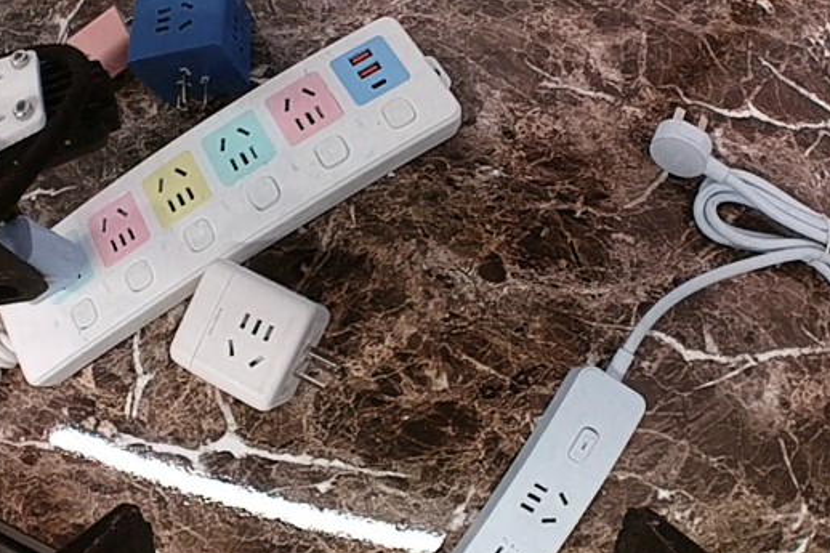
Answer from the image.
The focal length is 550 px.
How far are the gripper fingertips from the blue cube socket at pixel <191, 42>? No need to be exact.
27 cm
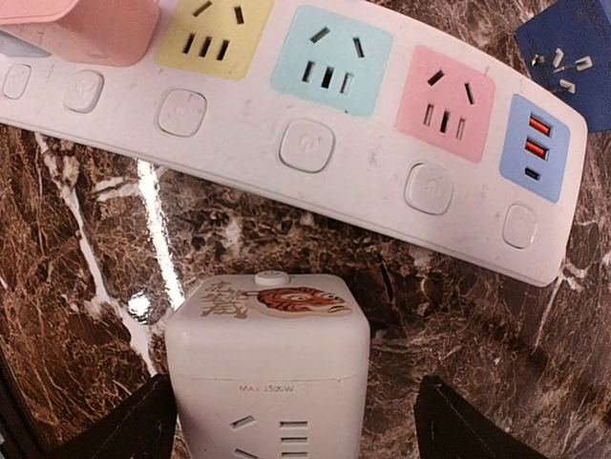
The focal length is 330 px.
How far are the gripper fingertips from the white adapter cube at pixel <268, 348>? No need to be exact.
3 cm
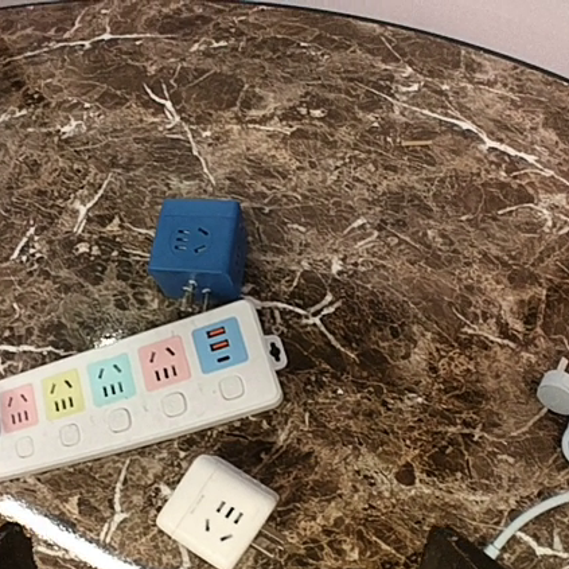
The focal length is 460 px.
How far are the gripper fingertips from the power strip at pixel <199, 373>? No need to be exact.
23 cm
